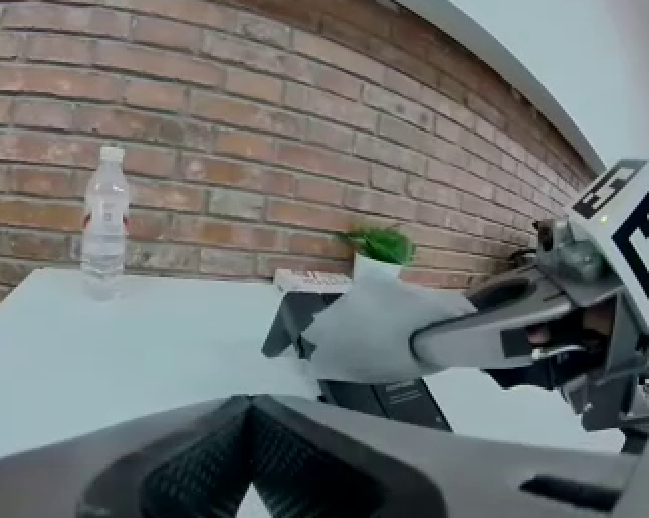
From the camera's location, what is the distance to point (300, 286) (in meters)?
0.578

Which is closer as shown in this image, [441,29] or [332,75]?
[332,75]

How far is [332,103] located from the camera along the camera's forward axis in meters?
0.611

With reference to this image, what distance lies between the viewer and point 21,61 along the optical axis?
284 mm

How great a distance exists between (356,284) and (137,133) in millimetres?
459

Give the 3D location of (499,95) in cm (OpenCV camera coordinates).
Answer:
(59.3, -51.6, 90.1)

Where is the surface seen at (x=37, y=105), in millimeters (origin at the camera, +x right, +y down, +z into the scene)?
(-462, -264, 323)

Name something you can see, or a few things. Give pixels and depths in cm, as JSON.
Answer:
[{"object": "phone", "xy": [392, 402], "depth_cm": 27.2}, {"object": "cloth", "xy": [380, 332], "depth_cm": 22.3}]

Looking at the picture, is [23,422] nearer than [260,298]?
Yes

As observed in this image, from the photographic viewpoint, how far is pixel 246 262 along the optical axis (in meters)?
0.608

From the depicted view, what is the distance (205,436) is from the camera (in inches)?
2.98

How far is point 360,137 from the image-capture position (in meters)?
0.669

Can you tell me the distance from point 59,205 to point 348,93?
2.053ft

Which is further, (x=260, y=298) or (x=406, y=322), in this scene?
(x=260, y=298)

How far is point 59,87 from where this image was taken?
336mm

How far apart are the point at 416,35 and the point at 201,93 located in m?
0.573

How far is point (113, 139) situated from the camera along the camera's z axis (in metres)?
0.412

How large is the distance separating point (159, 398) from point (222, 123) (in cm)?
47.0
